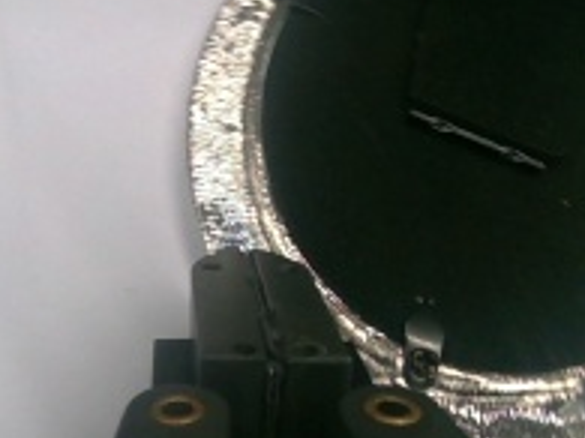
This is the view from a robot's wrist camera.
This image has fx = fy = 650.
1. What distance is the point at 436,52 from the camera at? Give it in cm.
It's roughly 16.2 cm from the lens.
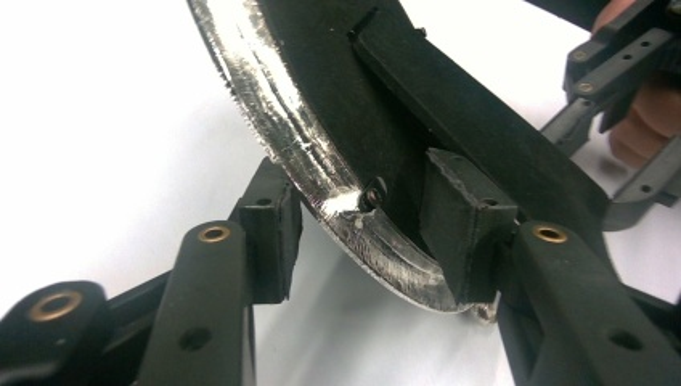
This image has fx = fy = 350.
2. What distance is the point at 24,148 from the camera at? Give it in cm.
It's roughly 15.2 cm from the lens.
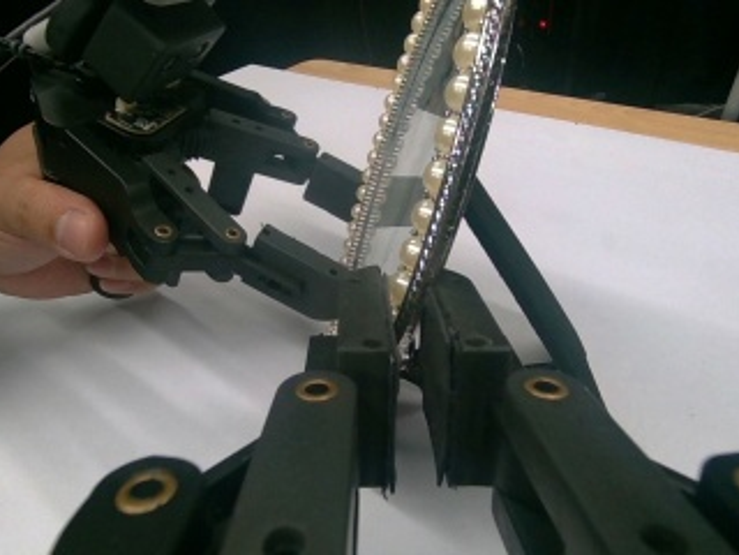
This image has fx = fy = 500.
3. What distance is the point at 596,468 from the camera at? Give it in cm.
It's roughly 5.5 cm from the lens.
